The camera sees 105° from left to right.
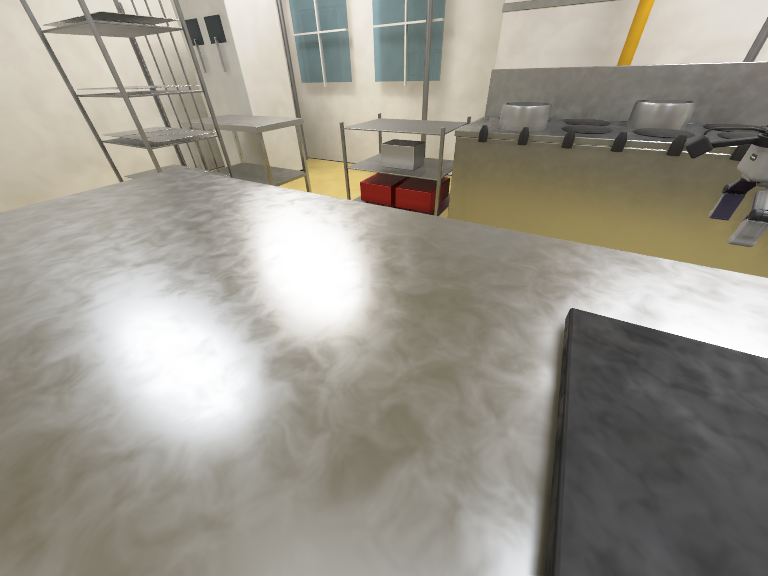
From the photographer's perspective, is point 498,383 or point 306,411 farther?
point 498,383

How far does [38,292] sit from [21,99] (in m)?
4.223

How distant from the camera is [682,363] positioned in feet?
1.285

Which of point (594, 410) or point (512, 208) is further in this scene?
point (512, 208)

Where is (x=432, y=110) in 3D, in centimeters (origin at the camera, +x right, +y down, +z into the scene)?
(63.7, -233.1, 385.6)

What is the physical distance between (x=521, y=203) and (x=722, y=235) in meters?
1.100

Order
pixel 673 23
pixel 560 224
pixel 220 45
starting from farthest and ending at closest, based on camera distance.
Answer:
pixel 220 45 → pixel 673 23 → pixel 560 224

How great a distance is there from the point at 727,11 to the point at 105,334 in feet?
14.022

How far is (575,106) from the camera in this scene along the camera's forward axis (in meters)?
2.297

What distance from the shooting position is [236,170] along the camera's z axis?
340.1 cm

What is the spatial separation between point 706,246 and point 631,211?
0.450 metres

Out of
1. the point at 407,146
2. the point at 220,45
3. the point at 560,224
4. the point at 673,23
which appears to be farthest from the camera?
the point at 220,45

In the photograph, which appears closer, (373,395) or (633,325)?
(373,395)

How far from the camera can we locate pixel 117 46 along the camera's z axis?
3.453m

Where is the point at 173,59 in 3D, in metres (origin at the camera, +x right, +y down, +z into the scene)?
(-2.827, -3.069, 3.944)

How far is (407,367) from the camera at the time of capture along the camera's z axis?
435mm

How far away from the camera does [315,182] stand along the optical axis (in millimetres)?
4050

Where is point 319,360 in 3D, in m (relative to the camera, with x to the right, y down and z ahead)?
(-0.099, 0.111, 0.450)

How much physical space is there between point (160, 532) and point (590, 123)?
282.7 cm

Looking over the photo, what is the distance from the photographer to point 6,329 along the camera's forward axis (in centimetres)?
52.5

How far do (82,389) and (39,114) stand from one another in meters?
4.610

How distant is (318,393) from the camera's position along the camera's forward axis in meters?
0.404

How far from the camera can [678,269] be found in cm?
62.1
